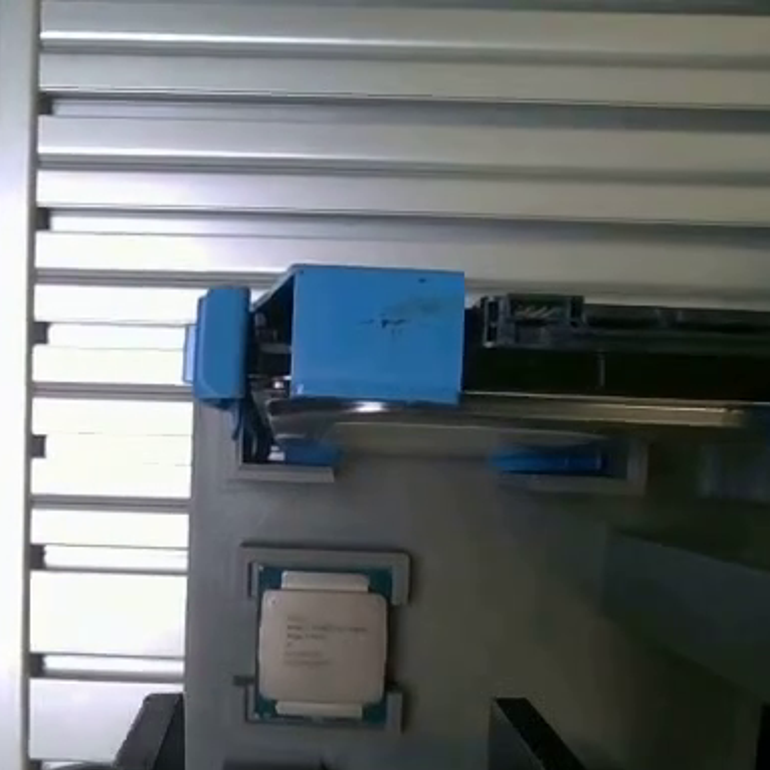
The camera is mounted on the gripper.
**To get the cpu sharp after focusing on the hard drive, would the focus have to move closer in? Format: JSON**
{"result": "no"}

**Is the hard drive farther from the left or right edge of the photo? Format: JSON**
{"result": "left"}

**Which is horizontally closer to the image's right edge, the hard drive or the cpu? Format: JSON**
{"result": "the hard drive"}

**Moving straight from the camera at a steady speed, which of the hard drive or the cpu would be reached later? Format: JSON**
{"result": "the cpu"}

